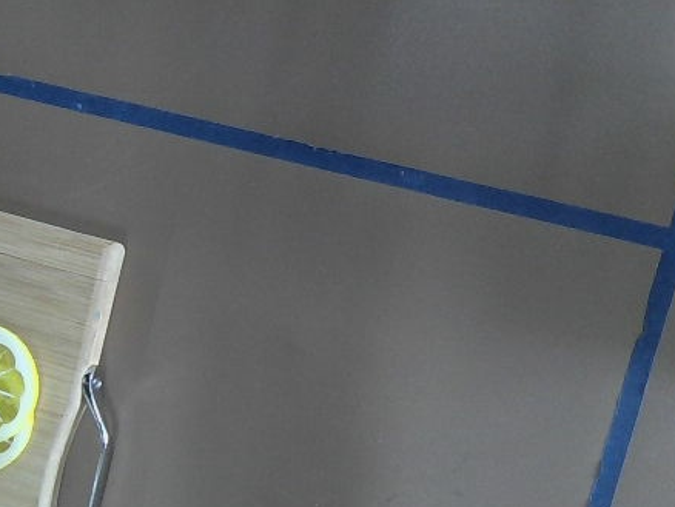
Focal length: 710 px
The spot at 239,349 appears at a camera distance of 342 millimeters.
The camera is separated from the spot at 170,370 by 345 millimeters.
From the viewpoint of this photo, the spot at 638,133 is 326 millimeters away.
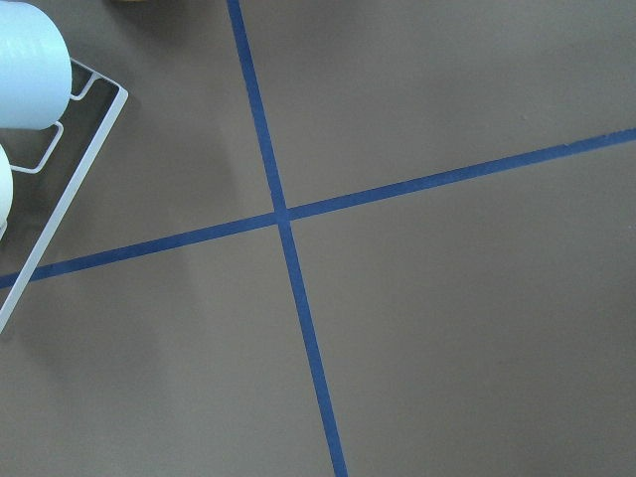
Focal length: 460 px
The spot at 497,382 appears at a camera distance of 366 millimeters.
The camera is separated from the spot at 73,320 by 371 millimeters.
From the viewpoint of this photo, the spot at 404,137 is 373 millimeters away.
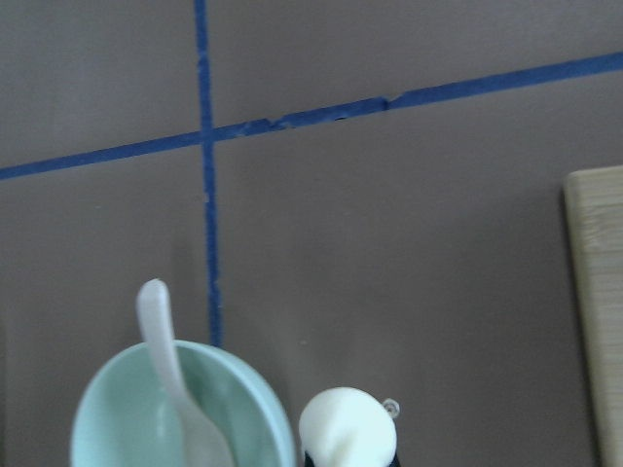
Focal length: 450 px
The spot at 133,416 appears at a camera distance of 315 millimeters.
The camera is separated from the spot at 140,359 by 309 millimeters.
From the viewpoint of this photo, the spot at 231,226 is 334 millimeters away.
